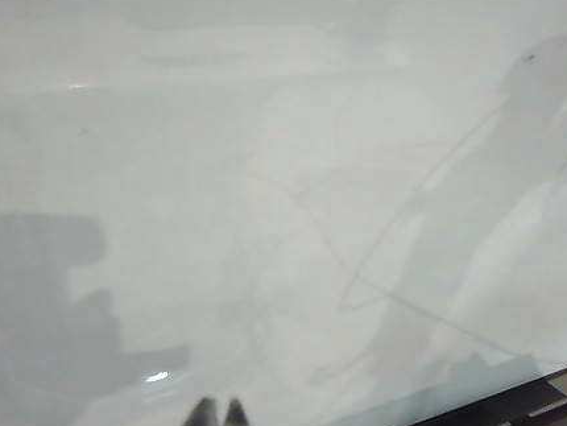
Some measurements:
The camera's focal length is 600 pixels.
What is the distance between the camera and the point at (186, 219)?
36.6 cm

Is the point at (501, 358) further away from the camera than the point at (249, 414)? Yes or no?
Yes

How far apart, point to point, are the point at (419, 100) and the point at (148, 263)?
20.4 cm

